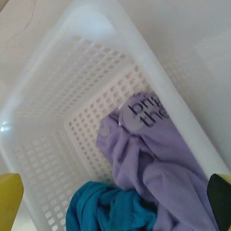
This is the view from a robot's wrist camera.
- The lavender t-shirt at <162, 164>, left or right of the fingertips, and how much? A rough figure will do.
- 5cm right
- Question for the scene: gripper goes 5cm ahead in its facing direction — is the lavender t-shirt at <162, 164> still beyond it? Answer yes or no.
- yes
